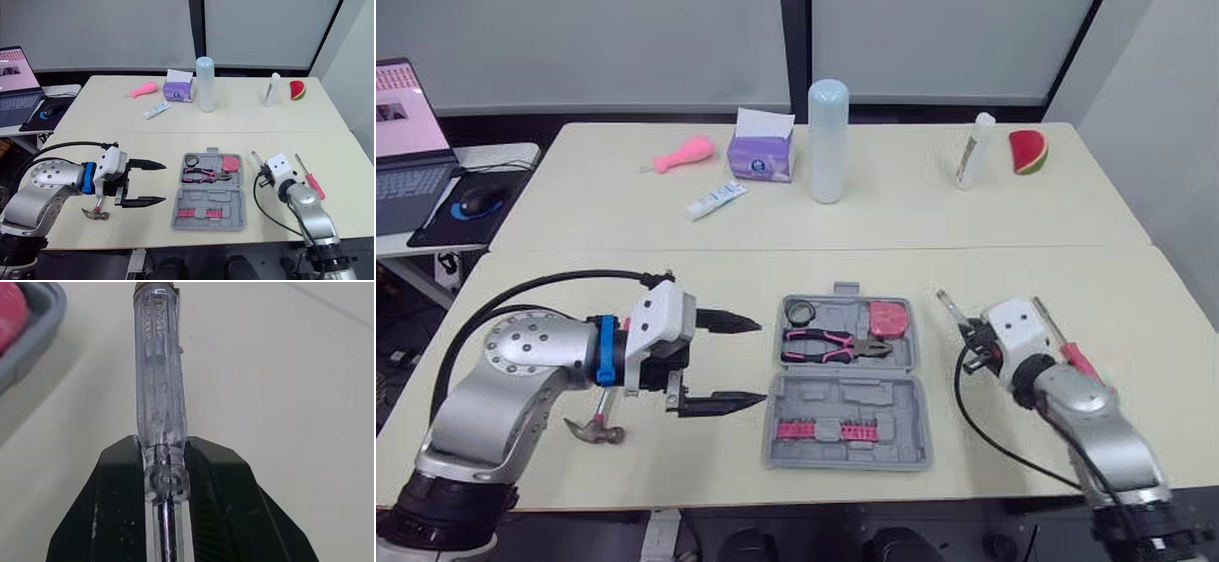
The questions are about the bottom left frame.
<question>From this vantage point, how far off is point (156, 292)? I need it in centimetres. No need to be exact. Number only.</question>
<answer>12</answer>
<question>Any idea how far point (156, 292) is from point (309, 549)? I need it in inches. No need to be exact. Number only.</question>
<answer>3</answer>
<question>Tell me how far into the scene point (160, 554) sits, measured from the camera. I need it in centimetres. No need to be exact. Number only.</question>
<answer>9</answer>
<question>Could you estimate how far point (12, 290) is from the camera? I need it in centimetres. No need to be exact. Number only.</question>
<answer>15</answer>
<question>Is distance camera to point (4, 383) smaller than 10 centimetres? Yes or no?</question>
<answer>No</answer>
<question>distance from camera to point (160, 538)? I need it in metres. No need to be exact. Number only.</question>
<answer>0.09</answer>
